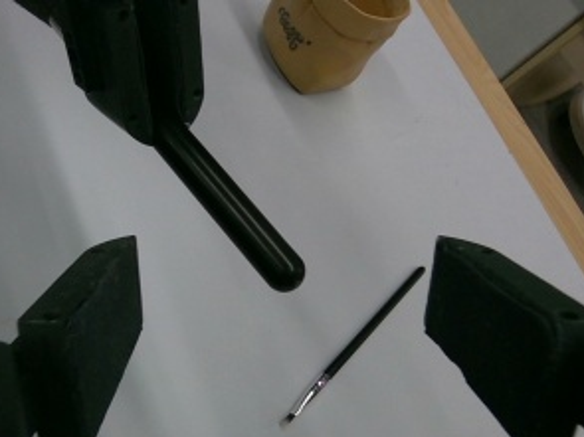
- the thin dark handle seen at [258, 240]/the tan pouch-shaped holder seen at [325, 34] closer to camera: The thin dark handle
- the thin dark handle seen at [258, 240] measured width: 1.1 centimetres
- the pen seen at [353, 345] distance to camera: 25.6 centimetres
